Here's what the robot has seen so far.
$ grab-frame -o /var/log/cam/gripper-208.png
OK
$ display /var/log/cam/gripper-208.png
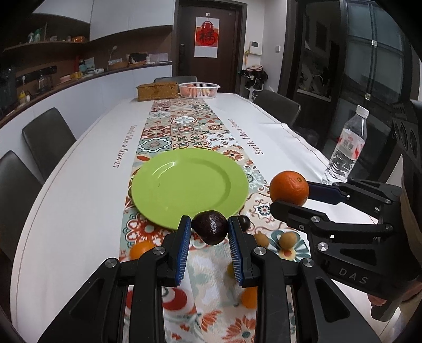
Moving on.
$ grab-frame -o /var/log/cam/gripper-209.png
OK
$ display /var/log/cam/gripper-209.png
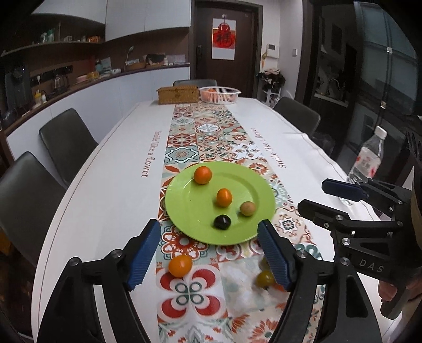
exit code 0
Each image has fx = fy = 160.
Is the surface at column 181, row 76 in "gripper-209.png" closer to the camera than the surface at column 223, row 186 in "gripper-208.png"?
no
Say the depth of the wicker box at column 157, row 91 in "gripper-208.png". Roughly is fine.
861 millimetres
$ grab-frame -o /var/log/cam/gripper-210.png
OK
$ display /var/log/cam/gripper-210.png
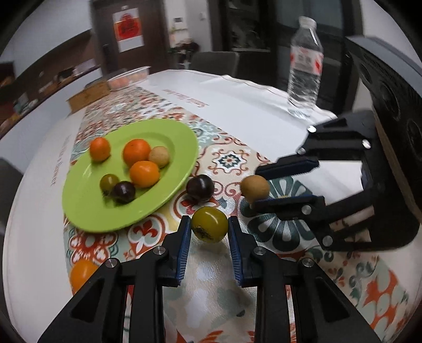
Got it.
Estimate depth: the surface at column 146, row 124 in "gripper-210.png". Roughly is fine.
270 millimetres
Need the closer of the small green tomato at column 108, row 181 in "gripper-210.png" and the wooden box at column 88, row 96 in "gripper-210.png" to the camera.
the small green tomato
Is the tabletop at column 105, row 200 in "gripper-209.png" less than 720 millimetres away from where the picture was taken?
yes
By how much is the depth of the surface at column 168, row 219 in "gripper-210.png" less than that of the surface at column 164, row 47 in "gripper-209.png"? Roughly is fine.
1350 millimetres
